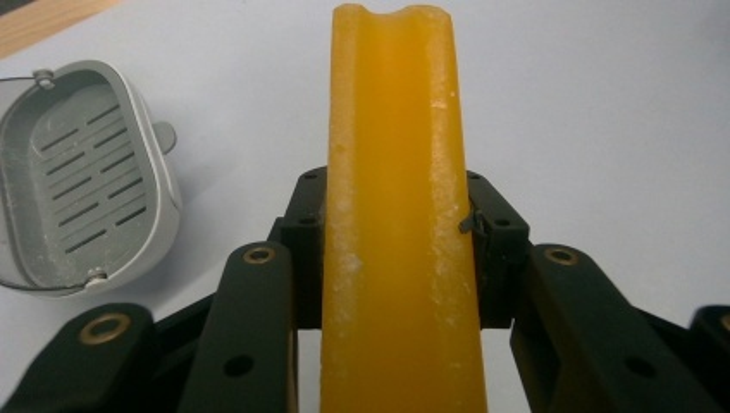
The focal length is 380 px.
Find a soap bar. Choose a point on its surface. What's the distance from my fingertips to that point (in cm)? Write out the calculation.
Where the fingertips would meet: at (381, 190), depth ≈ 10.8 cm
Soap bar: at (402, 346), depth ≈ 7.3 cm
Forward = object depth - fingertip depth = 7.3 - 10.8 = -3.5 cm
Right of the fingertips ≈ 0.3 cm
Down from the fingertips ≈ 3.2 cm
Straight-line distance = √(forward² + right² + down²) = √((-3.5)² + 0.3² + 3.2²) = 4.8 cm
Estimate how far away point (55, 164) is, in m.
0.208
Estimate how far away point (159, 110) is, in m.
0.255
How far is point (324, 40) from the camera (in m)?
0.282
